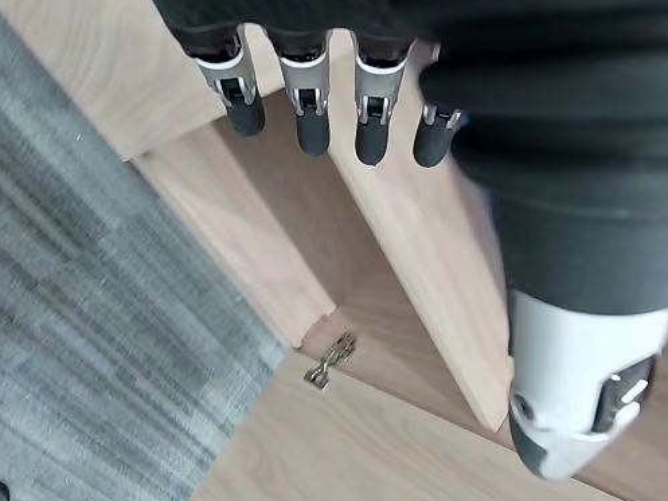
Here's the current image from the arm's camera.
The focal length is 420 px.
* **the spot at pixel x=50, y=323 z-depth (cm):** 56.4
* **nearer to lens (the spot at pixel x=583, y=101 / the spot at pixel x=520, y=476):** spot at pixel x=583, y=101
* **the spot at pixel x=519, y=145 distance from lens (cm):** 5.9
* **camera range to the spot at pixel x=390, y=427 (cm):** 52.1
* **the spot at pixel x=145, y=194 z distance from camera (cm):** 62.6
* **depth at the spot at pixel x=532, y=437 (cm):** 8.4
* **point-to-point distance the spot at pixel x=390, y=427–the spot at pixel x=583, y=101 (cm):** 53.1
